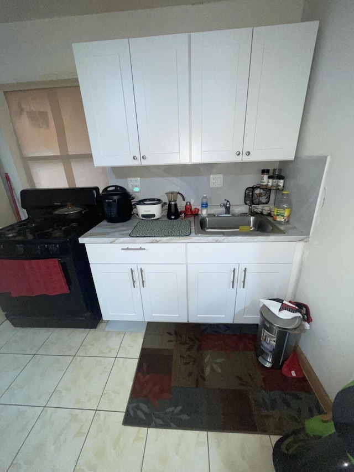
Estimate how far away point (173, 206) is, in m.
1.726
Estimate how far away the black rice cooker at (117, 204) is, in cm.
166.3
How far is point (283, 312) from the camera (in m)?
1.304
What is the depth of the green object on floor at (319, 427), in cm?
88.6
